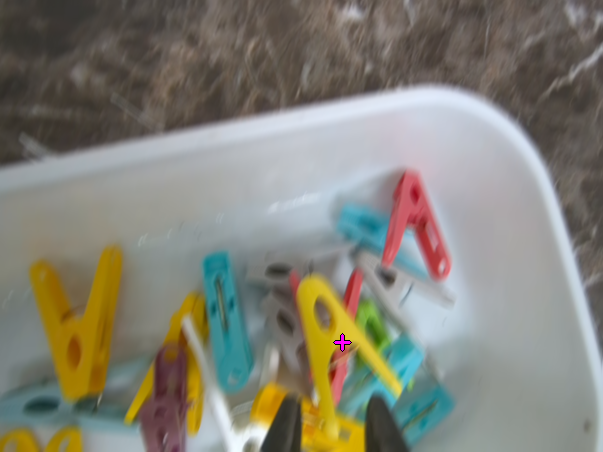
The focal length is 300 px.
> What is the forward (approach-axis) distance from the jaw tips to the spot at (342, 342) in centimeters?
~2.7 centimeters
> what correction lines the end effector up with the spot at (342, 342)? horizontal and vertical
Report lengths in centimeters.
0.4 centimeters to the right, then 0.1 centimeters up
